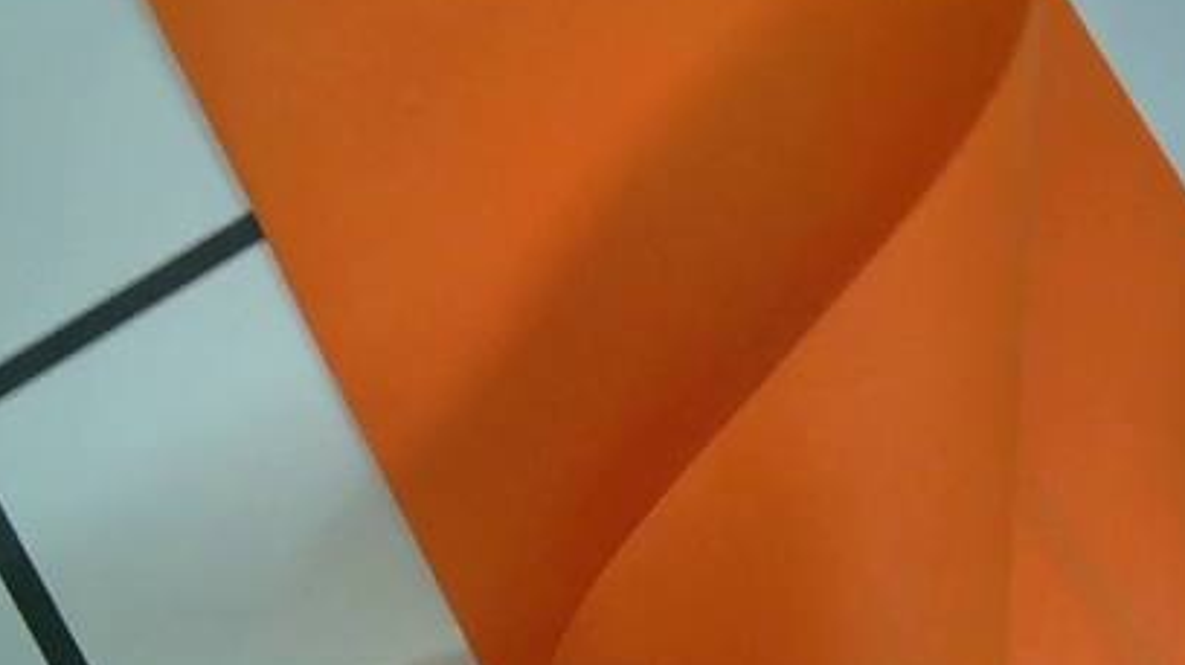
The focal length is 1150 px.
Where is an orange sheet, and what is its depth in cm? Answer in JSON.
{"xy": [861, 463], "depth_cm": 9.7}
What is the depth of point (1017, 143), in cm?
12.6
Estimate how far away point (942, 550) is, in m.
0.097
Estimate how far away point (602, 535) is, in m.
0.127
